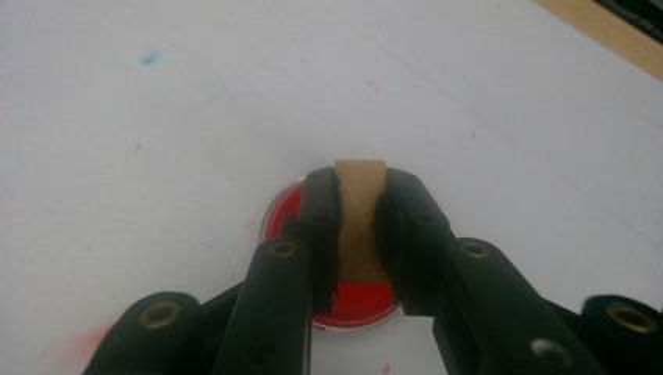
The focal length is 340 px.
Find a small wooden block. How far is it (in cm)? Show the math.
Pixel: (361, 174)
Edge pixels: (360, 161), (363, 281)
Size in pixels = sqrt((363 - 360)^2 + (281 - 161)^2) = 120 px
Real size: about 3.5 cm
Depth = focal length * real size / size in pixels = 340 * 3.5 / 120 = 9.9 cm
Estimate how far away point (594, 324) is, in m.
0.060
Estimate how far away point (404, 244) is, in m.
0.081
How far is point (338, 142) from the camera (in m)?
0.201
